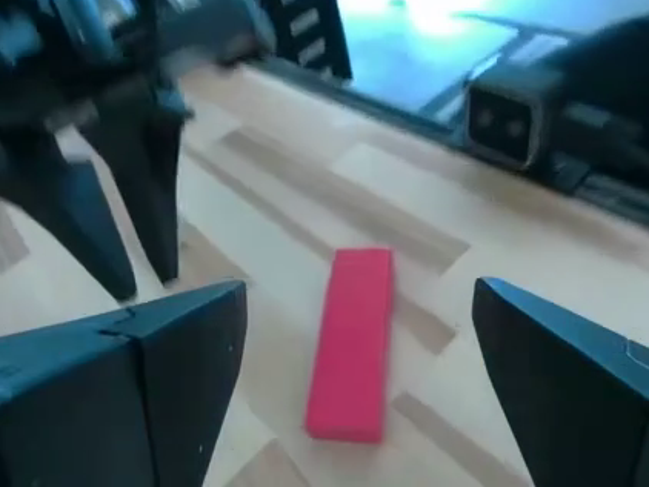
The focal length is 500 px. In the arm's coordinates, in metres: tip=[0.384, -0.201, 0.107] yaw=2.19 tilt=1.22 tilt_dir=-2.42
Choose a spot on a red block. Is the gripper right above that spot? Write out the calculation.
Red block: at (346, 400)
Spot straight below the gripper: below the image
Gap right in the image ≈ -0.022 m
Gap up in the image ≈ 0.031 m
Image right, in the arm's axes = (cos(yaw), sin(yaw)) = (cos(2.19), sin(2.19)) = (-0.580, 0.814)
Image up, in the arm's axes = (-sin(yaw), cos(yaw)) = (-0.814, -0.580)
Move = gap right × image right + gap up × image up = -0.022 × (-0.580, 0.814) + 0.031 × (-0.814, -0.580) = (-0.012, -0.036) m
Target = tip + move = (0.384, -0.201) + (-0.012, -0.036) = (0.372, -0.237) m
Length of the move = √((-0.012)² + (-0.036)²) = 0.038 m
Lined up (within 0.02 m)? 0.038 ≥ 0.02, so no
